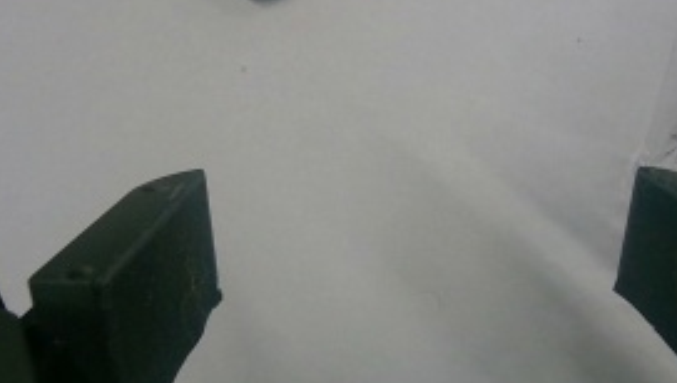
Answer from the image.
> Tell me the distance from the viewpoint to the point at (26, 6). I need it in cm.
The depth is 26.2 cm.
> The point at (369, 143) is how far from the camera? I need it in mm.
The camera is 166 mm from the point at (369, 143).
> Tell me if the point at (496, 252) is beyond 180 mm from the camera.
No
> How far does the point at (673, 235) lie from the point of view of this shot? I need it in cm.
Looks like 8.2 cm.
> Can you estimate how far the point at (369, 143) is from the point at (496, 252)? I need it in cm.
Estimated: 5.2 cm.
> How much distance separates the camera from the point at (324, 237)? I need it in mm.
157 mm from the camera.
